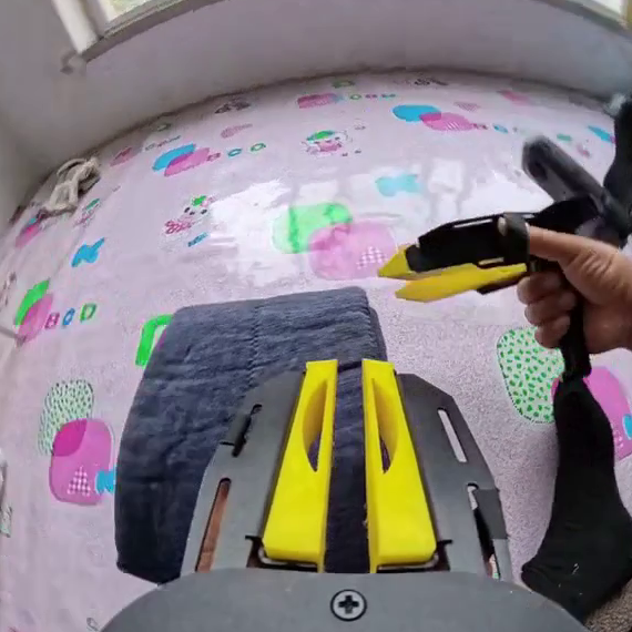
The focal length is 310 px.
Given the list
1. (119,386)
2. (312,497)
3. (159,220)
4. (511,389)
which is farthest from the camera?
(159,220)

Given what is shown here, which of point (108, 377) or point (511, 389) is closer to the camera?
point (511, 389)

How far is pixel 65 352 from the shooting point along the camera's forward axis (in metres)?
0.480

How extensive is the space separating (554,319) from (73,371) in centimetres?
65.3

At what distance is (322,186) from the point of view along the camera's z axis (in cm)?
59.8

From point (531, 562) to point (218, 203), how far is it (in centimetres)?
76.0

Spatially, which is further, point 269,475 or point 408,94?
point 408,94

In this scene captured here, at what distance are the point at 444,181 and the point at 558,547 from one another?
2.010ft

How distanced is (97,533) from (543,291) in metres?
0.554

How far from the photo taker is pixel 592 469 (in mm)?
194

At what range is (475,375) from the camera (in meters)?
0.344

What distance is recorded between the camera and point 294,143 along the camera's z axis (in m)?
0.734

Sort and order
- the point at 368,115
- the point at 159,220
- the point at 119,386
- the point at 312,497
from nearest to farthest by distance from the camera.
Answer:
the point at 312,497 < the point at 119,386 < the point at 159,220 < the point at 368,115

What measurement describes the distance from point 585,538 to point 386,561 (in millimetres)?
289

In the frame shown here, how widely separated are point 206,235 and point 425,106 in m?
0.735

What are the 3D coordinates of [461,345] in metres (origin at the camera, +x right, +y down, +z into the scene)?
(0.185, 0.033, 0.370)

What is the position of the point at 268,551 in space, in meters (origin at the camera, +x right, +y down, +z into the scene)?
(-0.011, 0.050, 0.055)

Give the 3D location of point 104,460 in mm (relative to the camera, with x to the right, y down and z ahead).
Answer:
(-301, 186, 350)

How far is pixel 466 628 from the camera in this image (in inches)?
1.22

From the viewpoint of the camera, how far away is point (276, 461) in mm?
77

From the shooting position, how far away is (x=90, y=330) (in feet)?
1.624

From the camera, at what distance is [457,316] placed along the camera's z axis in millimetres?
393

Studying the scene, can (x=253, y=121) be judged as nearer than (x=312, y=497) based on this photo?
No
